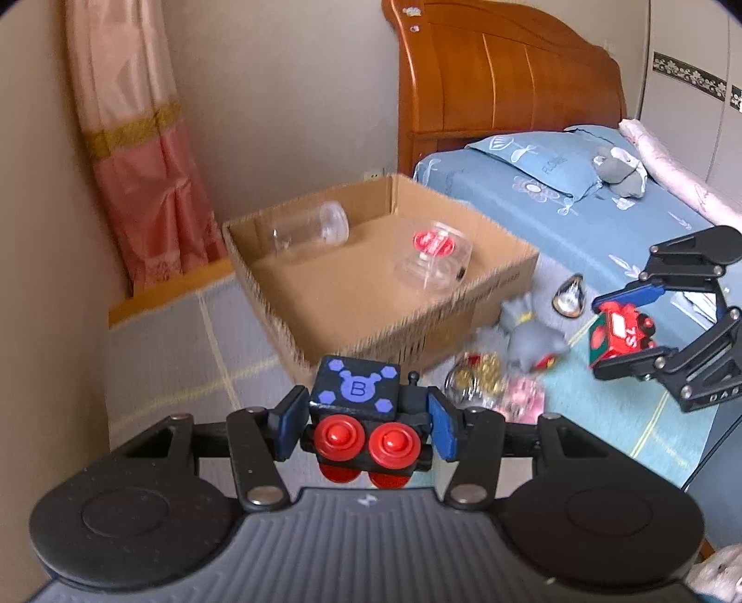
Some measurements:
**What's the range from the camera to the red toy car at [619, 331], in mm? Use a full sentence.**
In this image, the depth of the red toy car at [619, 331] is roughly 182mm.

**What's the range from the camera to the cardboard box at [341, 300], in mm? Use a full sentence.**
In this image, the depth of the cardboard box at [341, 300] is roughly 353mm.

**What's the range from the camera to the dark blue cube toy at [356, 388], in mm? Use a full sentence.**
In this image, the depth of the dark blue cube toy at [356, 388] is roughly 134mm.

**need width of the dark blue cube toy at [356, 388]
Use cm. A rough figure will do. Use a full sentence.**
For the dark blue cube toy at [356, 388], the width is 3cm.

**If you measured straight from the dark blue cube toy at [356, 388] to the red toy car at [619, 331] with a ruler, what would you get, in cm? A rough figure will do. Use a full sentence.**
The actual distance between the dark blue cube toy at [356, 388] and the red toy car at [619, 331] is close to 18cm.

